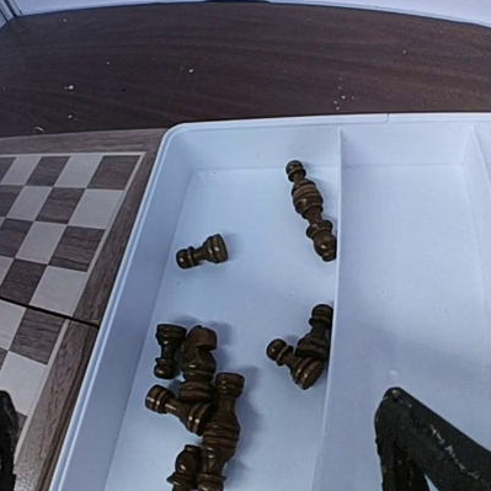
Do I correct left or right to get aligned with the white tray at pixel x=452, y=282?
right
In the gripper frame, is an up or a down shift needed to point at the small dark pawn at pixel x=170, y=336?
down
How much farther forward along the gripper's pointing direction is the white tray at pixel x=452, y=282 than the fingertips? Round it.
9 cm
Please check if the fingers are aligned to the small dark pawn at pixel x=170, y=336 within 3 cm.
no
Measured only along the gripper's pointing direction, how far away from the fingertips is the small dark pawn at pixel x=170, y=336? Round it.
9 cm
